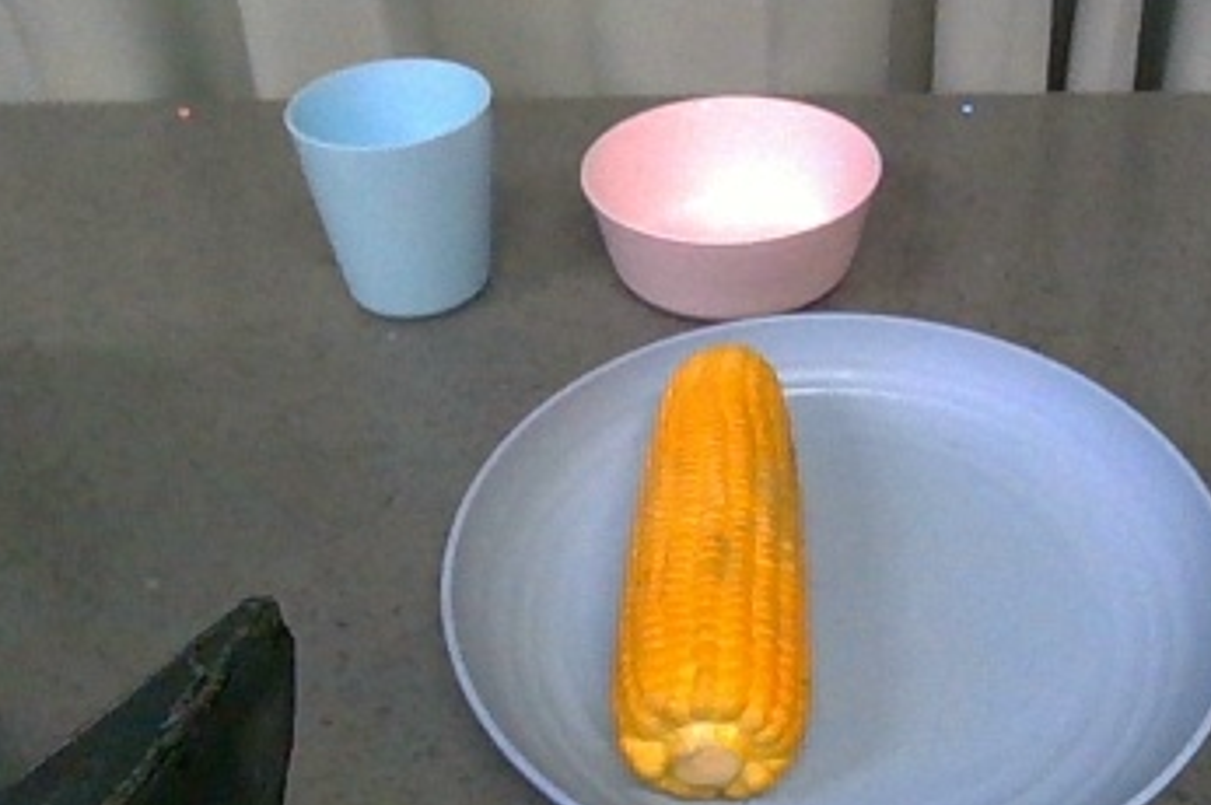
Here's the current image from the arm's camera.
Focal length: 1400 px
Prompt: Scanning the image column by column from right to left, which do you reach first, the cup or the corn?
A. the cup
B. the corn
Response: B

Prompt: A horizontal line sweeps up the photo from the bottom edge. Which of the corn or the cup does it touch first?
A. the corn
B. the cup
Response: A

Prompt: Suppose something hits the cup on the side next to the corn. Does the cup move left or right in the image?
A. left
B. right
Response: A

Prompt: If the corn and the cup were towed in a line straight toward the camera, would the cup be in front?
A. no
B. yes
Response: A

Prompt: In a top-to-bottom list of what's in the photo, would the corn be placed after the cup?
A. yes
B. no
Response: A

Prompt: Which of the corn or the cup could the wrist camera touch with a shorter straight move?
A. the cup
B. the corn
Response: B

